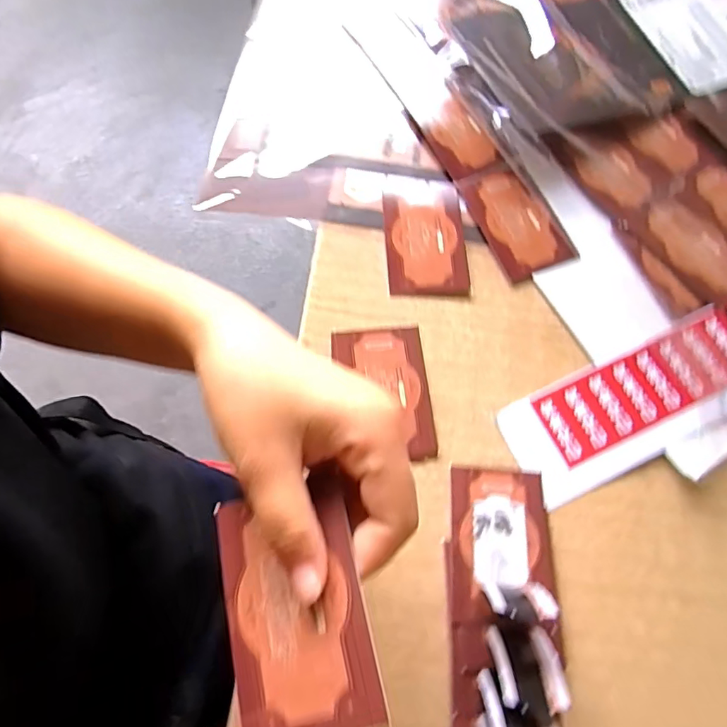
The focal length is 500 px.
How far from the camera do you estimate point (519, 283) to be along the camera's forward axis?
33.8 cm

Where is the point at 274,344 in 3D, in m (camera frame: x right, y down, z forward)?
(-0.035, -0.007, 0.196)

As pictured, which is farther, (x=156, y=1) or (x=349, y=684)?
(x=156, y=1)

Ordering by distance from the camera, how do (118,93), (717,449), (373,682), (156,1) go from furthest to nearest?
(156,1) > (118,93) > (717,449) > (373,682)

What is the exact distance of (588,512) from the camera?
0.292 meters

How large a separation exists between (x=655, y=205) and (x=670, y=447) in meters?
0.172

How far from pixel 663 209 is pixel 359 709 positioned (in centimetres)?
36.0

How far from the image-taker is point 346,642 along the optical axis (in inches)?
6.63

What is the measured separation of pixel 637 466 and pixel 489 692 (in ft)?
0.499

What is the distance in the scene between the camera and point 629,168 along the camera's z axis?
1.186ft

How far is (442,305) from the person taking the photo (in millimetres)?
331

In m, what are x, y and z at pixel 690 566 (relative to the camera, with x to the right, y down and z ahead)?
(0.185, 0.115, 0.284)

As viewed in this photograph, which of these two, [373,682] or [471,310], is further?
[471,310]

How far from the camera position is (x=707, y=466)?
295 mm

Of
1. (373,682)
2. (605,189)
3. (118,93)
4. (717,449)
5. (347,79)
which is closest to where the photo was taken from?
(373,682)

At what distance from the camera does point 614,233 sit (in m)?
0.347

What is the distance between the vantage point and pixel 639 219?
1.147ft

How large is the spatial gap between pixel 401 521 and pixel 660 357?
238mm

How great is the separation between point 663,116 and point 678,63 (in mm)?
57

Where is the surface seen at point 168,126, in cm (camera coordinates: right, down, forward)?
(-51.6, -62.6, 132.5)

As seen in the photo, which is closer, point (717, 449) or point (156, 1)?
point (717, 449)

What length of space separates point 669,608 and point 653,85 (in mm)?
370

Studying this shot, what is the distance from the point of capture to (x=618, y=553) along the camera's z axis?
11.24 inches
